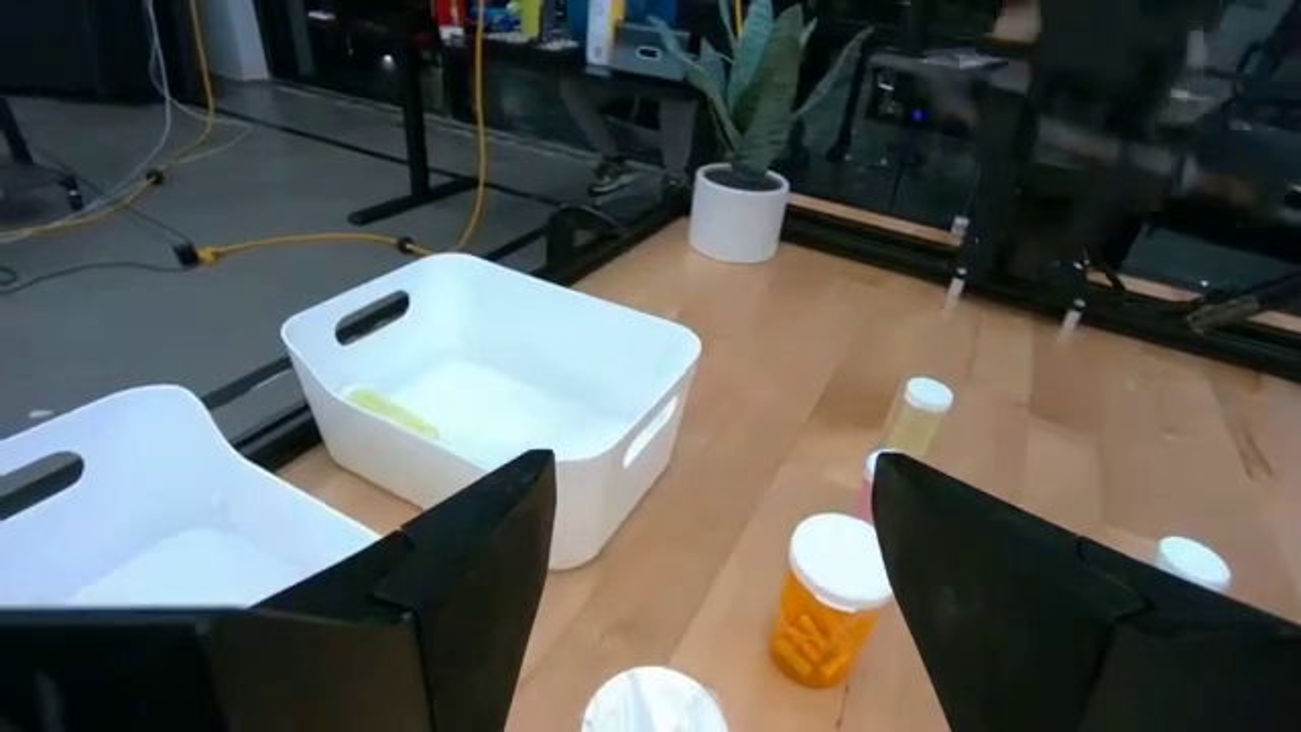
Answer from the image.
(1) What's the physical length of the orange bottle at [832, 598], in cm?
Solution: 7.7cm.
